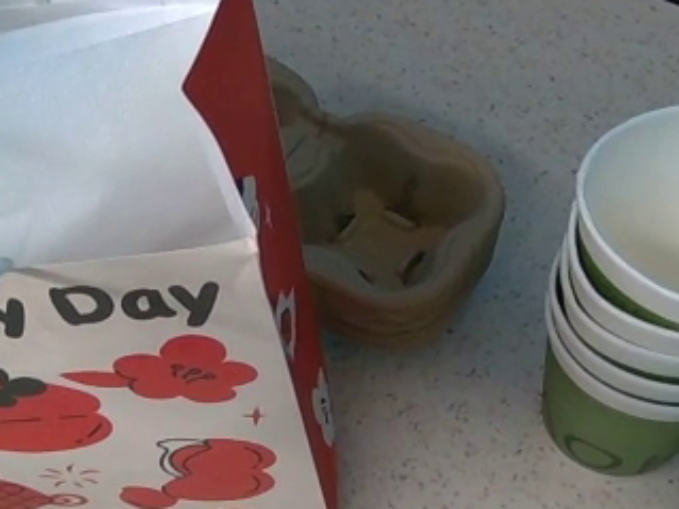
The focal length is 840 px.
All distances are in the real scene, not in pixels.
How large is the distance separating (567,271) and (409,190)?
14.3cm

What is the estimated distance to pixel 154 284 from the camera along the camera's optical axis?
0.20m

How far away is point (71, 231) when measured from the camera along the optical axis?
0.691ft

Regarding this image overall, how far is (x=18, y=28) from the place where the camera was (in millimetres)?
253

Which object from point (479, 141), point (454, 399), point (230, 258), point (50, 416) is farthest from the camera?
point (479, 141)

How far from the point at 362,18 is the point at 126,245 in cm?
46.4

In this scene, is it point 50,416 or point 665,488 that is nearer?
point 50,416

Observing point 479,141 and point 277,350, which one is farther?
point 479,141

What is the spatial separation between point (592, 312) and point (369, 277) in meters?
0.15

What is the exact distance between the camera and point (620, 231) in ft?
1.07

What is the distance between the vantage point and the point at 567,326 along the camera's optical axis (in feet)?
1.07

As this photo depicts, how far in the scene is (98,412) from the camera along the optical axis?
249mm

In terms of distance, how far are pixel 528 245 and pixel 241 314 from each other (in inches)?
12.71

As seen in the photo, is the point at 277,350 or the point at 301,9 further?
the point at 301,9

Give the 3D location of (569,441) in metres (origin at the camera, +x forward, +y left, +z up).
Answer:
(0.393, -0.105, -0.087)

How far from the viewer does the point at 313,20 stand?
63.4 cm

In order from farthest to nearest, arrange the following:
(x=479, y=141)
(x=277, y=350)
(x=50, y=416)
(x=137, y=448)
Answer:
(x=479, y=141), (x=137, y=448), (x=50, y=416), (x=277, y=350)

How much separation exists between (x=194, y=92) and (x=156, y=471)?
14.3 centimetres

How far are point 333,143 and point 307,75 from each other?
0.555ft

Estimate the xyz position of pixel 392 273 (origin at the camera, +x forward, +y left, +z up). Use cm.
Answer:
(44.1, -2.7, -1.1)

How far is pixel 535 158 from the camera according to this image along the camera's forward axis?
1.777 ft

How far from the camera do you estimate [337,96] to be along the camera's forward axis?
58.6 cm

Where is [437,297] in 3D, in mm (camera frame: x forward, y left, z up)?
(388, -44, -20)
